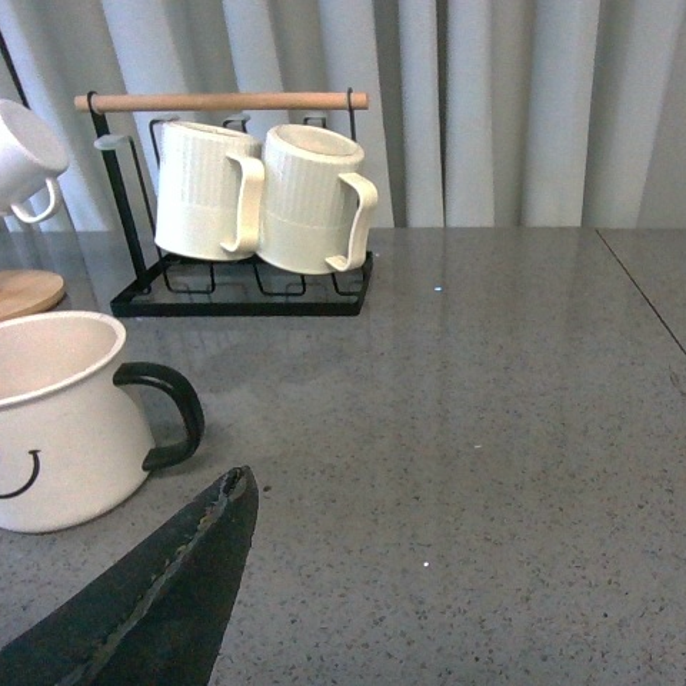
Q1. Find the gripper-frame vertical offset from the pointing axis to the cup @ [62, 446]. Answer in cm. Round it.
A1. The gripper's vertical error to the cup @ [62, 446], expressed in its own frame, is 10cm down.

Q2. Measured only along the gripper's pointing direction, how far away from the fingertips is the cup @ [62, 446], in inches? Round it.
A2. 5in forward.

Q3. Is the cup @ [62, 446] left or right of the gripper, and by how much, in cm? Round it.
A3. 18cm left to line up with the cup @ [62, 446].

